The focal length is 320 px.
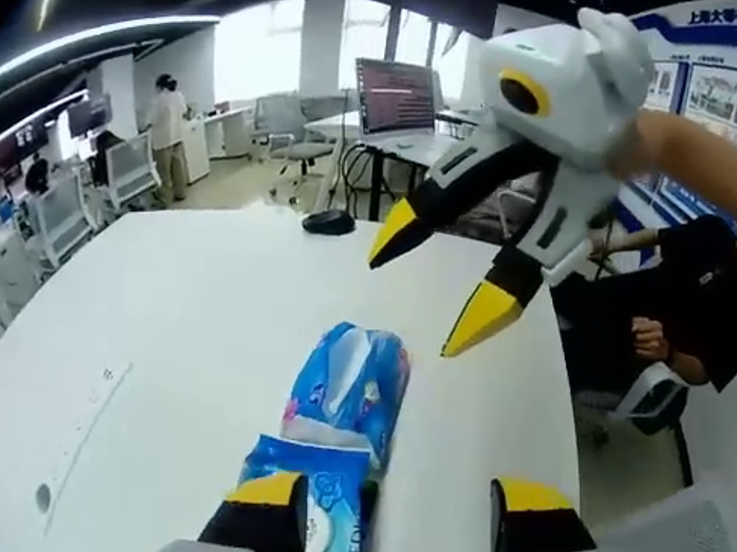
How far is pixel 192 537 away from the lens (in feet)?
0.595

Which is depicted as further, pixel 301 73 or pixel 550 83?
pixel 301 73

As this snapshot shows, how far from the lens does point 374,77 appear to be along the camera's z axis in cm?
74.3

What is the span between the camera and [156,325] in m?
0.403

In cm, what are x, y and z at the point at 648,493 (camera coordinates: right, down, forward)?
(114.8, 83.7, 68.4)

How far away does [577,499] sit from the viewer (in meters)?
0.203

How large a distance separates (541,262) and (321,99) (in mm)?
4338

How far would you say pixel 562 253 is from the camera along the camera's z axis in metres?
0.134

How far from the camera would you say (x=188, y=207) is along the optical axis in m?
2.773

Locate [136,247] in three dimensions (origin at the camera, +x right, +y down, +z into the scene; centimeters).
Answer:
(-55.0, -9.6, 61.4)

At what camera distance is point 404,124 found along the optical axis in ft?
2.893

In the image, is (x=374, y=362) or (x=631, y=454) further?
(x=631, y=454)

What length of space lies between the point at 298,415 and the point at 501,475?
19.8cm

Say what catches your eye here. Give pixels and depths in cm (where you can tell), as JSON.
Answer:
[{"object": "white table", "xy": [174, 331], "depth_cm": 39.3}, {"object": "darker blue tissue pack", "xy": [351, 380], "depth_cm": 26.3}, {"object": "black mouse", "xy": [330, 221], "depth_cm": 60.3}, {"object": "light blue wipes pack", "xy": [314, 531]}]

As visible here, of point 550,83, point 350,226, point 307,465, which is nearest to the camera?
point 550,83

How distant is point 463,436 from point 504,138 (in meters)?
0.267

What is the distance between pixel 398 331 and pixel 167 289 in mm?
401

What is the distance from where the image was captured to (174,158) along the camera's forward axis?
272.7 cm
